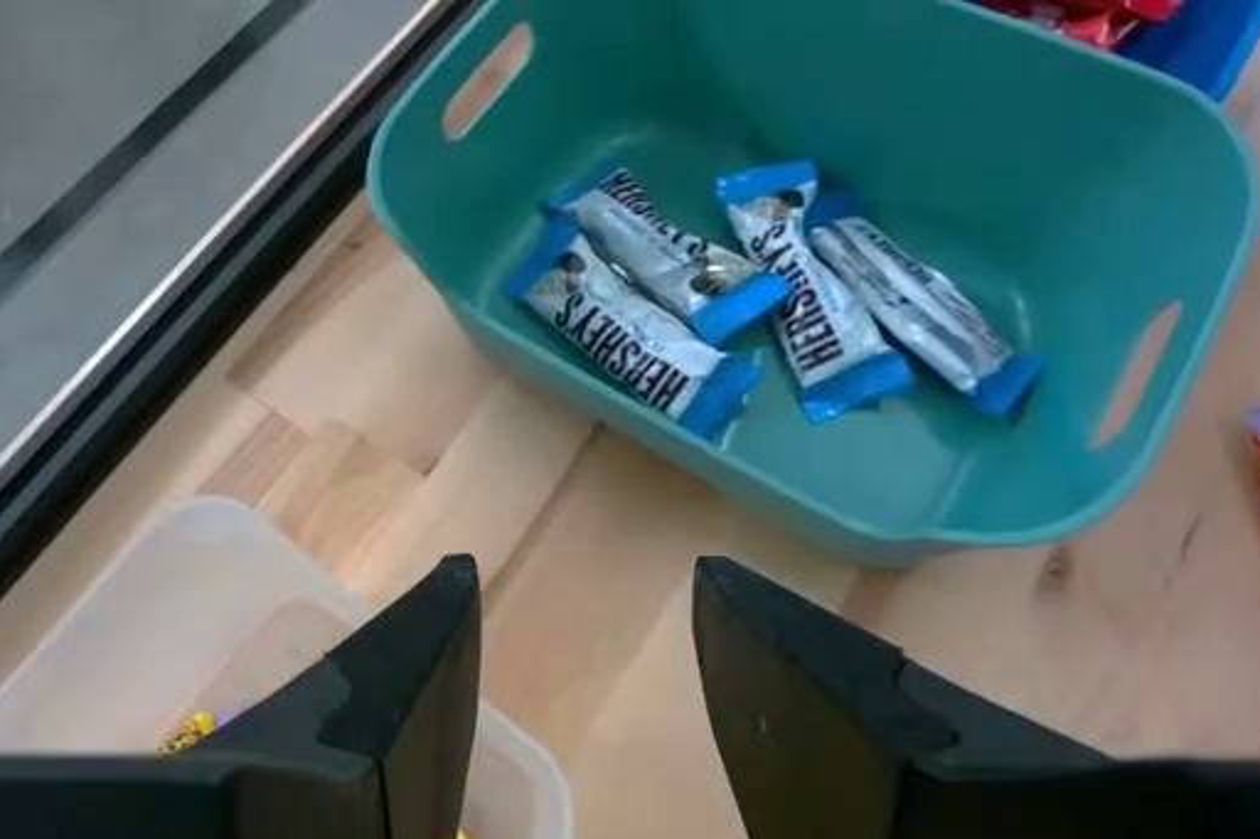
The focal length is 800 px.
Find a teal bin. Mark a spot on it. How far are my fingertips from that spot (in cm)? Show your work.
Where the fingertips would meet: pixel (590, 590), depth ≈ 11.0 cm
Teal bin: pixel (1042, 163), depth ≈ 23.3 cm
Forward = object depth - fingertip depth = 23.3 - 11.0 = 12.3 cm
Right of the fingertips ≈ 14.5 cm
Down from the fingertips ≈ -10.4 cm
Distance = √(forward² + right² + down²) = √(12.3² + 14.5² + (-10.4)²) = 21.7 cm
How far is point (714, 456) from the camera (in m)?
0.20
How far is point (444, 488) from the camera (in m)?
0.26
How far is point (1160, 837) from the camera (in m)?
0.04
